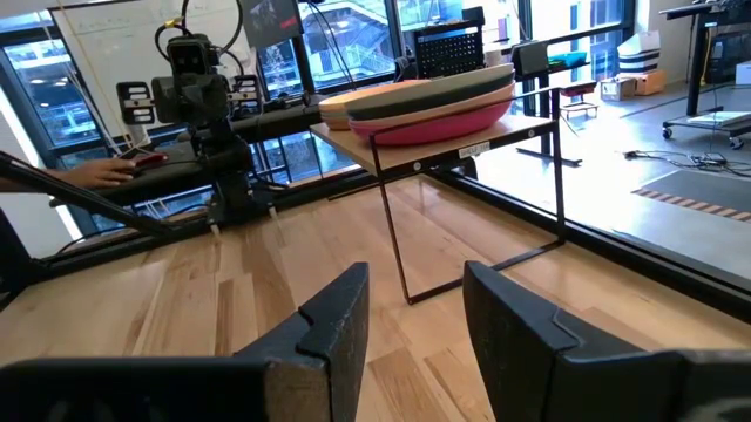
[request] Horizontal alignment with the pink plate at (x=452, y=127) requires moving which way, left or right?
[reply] Right
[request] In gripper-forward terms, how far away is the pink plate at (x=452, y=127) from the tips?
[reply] About 0.285 m
